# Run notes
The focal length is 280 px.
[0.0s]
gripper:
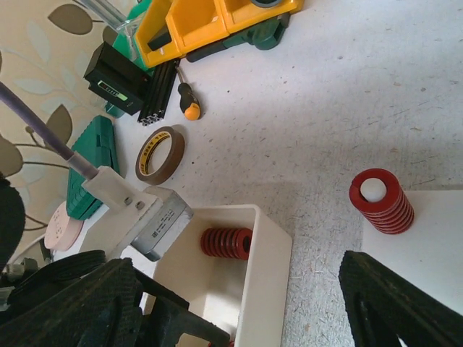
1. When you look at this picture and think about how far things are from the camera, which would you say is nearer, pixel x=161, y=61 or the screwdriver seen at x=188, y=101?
The screwdriver seen at x=188, y=101
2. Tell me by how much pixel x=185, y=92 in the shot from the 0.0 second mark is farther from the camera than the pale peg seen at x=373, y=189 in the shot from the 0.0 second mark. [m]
0.291 meters
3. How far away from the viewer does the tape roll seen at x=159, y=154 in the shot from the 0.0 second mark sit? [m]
0.473 meters
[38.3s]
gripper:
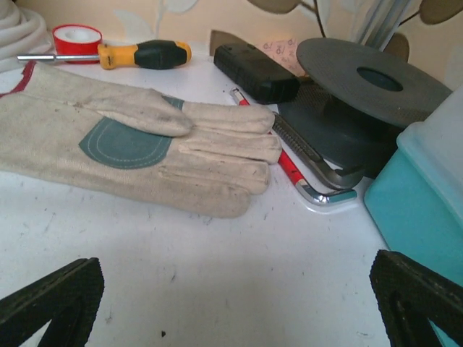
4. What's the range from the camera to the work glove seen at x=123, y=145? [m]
0.230 meters
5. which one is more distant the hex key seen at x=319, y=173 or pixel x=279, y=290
The hex key seen at x=319, y=173
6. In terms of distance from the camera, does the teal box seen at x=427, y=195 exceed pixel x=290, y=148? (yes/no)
No
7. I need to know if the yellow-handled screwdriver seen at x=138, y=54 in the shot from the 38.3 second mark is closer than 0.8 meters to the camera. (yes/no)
Yes
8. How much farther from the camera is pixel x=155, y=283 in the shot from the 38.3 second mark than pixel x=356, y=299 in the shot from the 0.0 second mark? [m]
0.082 meters
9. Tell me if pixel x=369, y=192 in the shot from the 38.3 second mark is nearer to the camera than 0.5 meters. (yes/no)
Yes
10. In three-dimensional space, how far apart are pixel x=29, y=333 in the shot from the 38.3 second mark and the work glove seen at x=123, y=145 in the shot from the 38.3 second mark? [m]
0.178 meters
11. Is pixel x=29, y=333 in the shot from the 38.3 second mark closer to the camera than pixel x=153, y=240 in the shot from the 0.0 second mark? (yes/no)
Yes
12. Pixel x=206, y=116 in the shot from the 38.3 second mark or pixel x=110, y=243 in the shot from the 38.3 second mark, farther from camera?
Pixel x=206, y=116 in the shot from the 38.3 second mark
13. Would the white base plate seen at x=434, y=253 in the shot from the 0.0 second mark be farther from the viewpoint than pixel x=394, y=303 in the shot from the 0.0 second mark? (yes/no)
Yes
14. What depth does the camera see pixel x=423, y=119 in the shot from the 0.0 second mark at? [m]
0.235 meters
